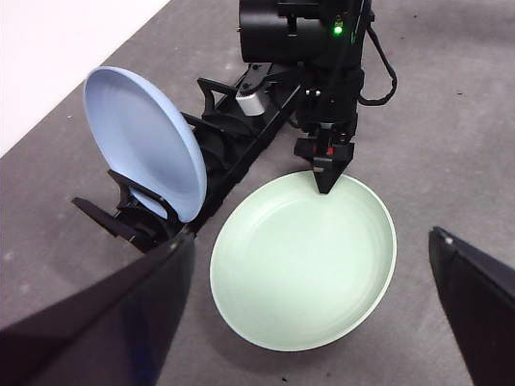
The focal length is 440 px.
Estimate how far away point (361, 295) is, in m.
0.427
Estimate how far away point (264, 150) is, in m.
0.593
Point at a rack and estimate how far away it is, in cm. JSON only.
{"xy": [229, 150], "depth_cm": 55.8}
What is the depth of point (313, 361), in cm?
41.0
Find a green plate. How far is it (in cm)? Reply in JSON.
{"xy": [302, 274], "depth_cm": 46.4}
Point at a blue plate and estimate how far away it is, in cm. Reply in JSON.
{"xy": [141, 137], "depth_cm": 53.6}
